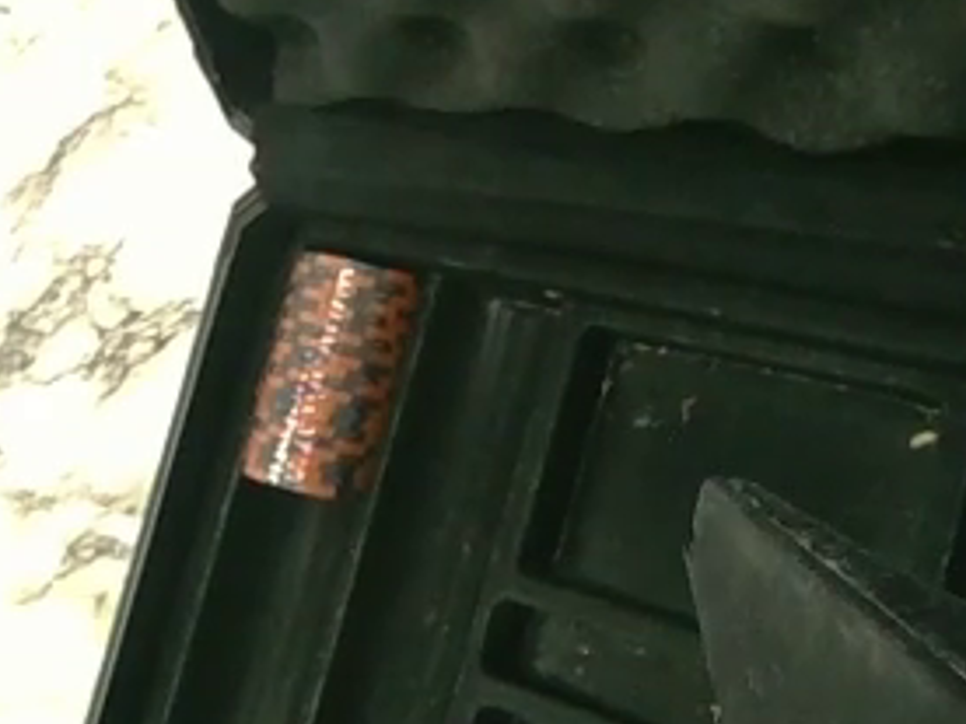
will need to grip the brown-red poker chip roll at 327,386, how wide is it
about 4 cm

From the image, estimate how long the brown-red poker chip roll at 327,386 really is.
about 7 cm

